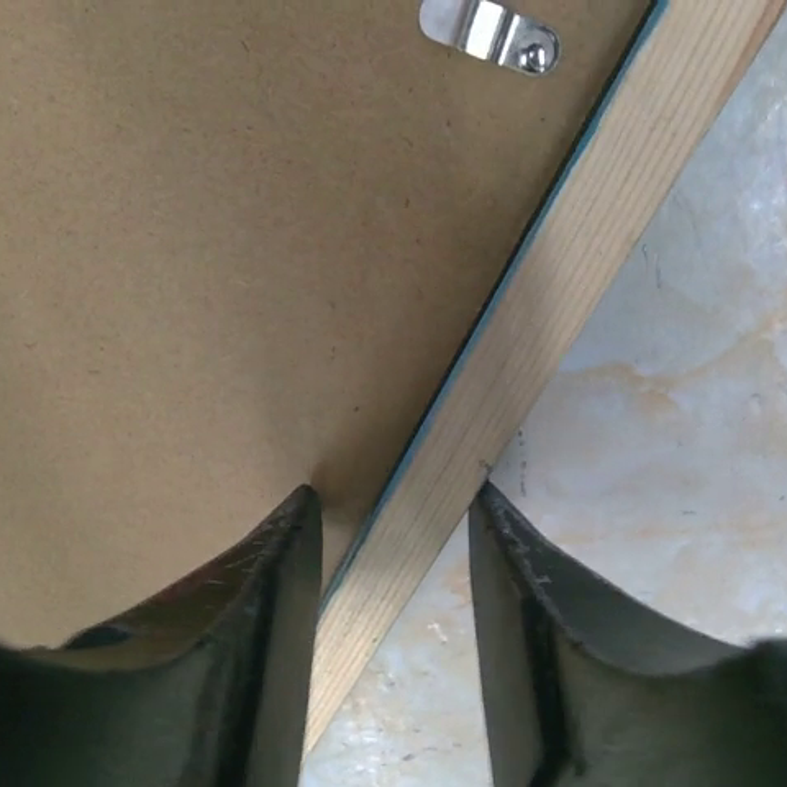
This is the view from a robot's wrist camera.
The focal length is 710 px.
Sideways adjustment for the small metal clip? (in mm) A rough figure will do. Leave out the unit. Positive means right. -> 16
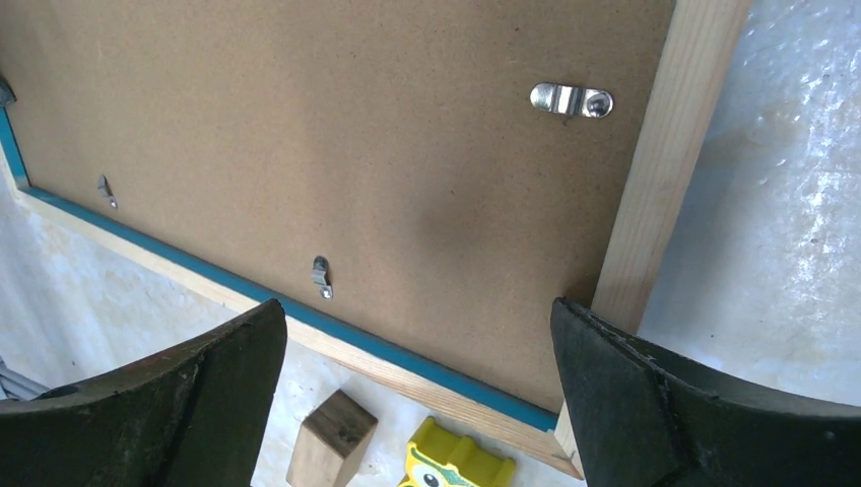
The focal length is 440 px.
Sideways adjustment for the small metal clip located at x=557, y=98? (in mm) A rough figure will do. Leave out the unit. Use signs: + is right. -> 42
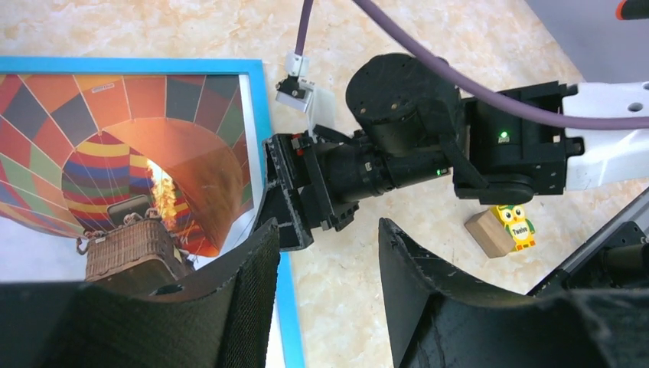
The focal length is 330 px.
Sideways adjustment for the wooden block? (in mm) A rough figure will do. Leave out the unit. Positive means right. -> 208
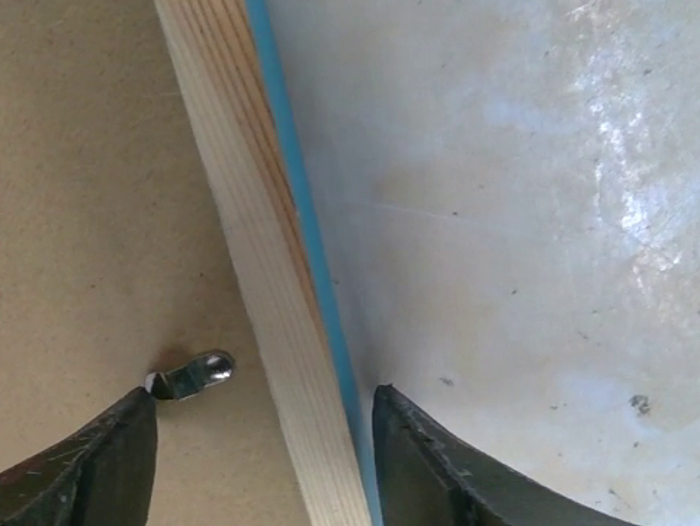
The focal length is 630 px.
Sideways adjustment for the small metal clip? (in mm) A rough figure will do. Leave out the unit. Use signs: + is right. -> -22
